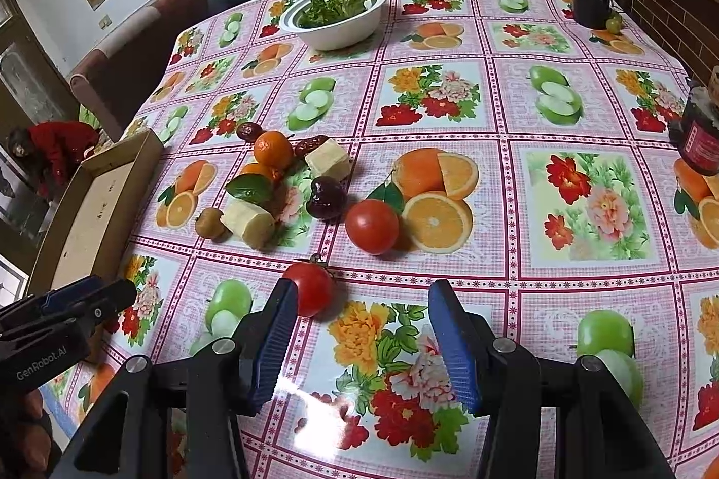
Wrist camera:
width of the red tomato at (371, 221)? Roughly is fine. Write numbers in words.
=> Three centimetres
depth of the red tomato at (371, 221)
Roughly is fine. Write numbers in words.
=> Nineteen centimetres
